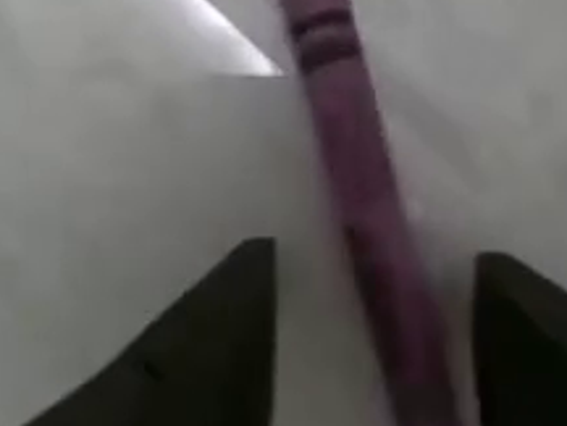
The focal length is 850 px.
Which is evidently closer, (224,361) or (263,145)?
(224,361)

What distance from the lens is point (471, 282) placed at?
11.2 cm

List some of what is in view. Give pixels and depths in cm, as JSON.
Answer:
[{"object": "loose purple crayon", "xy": [368, 232], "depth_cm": 11.3}]

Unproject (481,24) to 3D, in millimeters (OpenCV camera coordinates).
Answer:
(26, -25, 110)

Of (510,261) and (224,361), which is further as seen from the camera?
(510,261)

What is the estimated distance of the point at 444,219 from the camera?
110 millimetres

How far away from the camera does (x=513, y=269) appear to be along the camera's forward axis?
0.339ft

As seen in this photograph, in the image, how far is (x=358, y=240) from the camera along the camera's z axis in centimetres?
11.4

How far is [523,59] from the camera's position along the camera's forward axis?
0.110 m

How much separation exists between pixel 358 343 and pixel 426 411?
0.040ft

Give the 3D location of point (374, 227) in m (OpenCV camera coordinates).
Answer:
(0.012, 0.002, 0.113)

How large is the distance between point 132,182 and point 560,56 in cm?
5.8

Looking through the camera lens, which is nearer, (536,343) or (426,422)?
(536,343)

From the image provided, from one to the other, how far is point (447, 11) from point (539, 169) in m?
0.024

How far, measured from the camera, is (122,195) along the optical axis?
0.361ft

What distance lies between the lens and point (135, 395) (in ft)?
0.223

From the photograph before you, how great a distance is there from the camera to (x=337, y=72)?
111mm
